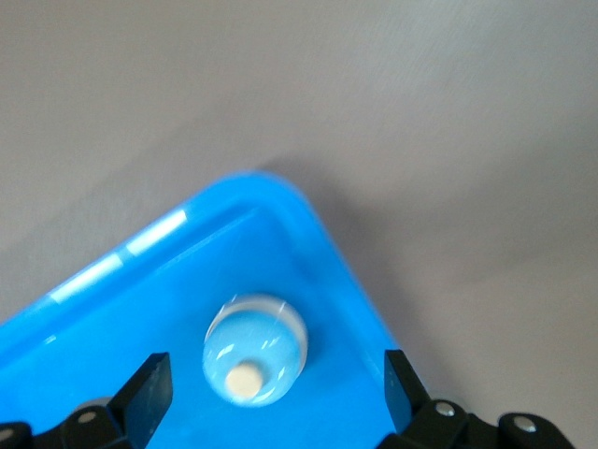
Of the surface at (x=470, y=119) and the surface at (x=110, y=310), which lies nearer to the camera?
the surface at (x=470, y=119)

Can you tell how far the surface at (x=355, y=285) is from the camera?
19.2 cm

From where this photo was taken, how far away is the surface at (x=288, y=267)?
22.4 cm

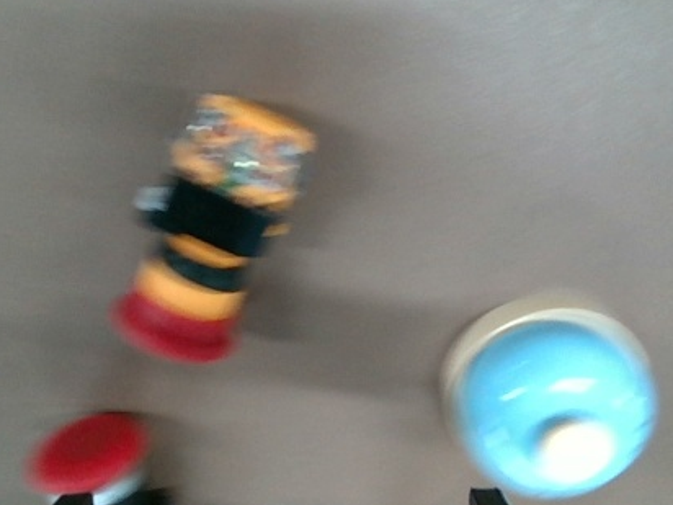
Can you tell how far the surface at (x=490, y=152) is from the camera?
19.9 cm

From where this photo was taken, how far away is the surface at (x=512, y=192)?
20.3 cm

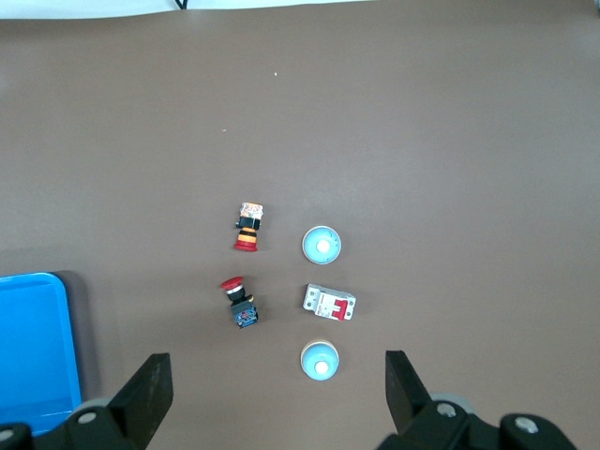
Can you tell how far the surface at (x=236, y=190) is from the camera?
60.9 cm

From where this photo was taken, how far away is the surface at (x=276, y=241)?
61.3 cm

